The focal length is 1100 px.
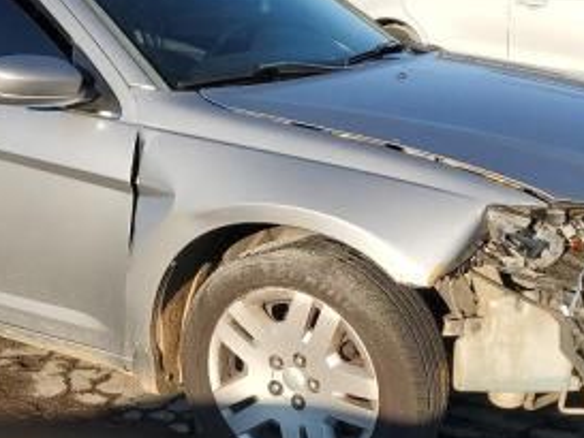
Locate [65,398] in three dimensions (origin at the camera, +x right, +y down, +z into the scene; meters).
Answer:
(-0.84, 0.67, 4.02)

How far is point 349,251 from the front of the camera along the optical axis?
124 inches

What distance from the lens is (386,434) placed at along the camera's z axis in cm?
312

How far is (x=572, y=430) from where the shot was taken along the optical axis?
392 centimetres

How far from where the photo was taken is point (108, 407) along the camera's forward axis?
3.95 metres

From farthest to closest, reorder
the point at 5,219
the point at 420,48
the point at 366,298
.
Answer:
the point at 420,48 > the point at 5,219 > the point at 366,298

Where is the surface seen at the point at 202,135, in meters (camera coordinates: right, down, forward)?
(-0.27, -0.25, 3.30)

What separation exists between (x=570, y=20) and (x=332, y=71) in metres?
6.22

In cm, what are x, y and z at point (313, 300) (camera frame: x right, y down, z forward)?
(6, 23, 313)

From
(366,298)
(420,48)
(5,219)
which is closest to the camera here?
(366,298)

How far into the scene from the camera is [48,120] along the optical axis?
3.50m

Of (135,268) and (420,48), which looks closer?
(135,268)

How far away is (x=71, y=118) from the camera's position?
3465 millimetres

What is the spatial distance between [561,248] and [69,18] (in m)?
1.69

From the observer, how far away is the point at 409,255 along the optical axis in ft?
9.74

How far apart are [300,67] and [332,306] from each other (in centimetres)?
107

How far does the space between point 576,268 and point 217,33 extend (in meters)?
1.49

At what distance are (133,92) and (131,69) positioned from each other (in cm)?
9

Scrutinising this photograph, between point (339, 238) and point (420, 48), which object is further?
point (420, 48)

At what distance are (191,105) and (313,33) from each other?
962 millimetres

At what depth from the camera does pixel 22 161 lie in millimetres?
3536

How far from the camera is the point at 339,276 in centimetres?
307
